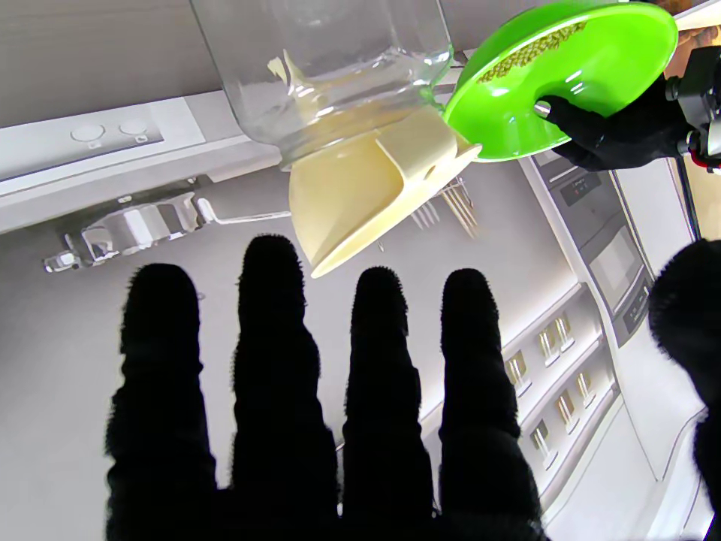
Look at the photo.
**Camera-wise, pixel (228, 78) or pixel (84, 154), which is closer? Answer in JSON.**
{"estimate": "pixel (228, 78)"}

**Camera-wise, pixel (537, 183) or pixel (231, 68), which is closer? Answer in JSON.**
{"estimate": "pixel (231, 68)"}

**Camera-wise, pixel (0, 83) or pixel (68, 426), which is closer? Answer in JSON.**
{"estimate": "pixel (0, 83)"}

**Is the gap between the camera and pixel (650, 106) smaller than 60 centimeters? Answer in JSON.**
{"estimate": true}

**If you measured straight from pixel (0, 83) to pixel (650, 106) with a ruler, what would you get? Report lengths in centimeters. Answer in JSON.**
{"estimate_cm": 51.9}

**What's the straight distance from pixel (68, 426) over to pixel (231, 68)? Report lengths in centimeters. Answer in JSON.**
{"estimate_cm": 35.4}

